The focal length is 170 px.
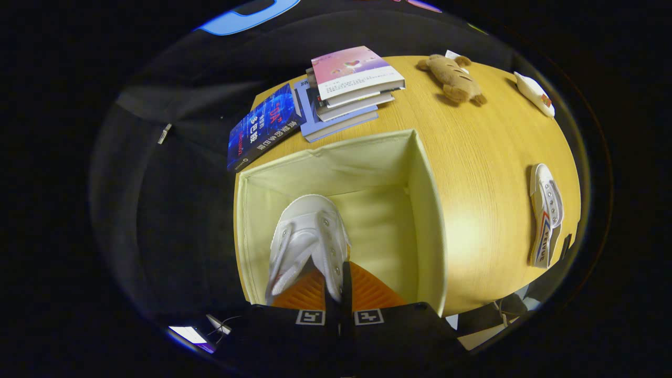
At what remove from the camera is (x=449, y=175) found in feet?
0.884

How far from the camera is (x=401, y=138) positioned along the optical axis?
0.136m

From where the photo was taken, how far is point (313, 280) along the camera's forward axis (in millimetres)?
102

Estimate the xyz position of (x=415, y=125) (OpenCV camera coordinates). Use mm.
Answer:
(155, -166, 305)

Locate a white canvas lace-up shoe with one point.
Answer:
[310,236]

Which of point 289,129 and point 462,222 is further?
point 289,129

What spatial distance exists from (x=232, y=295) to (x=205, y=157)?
81.0cm

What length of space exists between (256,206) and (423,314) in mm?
203

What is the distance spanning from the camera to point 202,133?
1.860 feet

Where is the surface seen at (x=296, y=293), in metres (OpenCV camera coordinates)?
(-0.026, 0.067, 0.085)

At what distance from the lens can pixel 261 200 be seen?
0.667ft

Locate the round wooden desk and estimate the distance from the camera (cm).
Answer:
(483, 157), 24.5 cm

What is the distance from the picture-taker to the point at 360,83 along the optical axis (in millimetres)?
243

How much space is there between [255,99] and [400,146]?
2.152 ft

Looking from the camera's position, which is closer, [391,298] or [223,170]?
[391,298]

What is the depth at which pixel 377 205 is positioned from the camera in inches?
11.34

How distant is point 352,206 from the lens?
30.2 cm

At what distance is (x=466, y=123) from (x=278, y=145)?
438 mm

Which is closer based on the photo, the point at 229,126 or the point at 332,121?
the point at 332,121
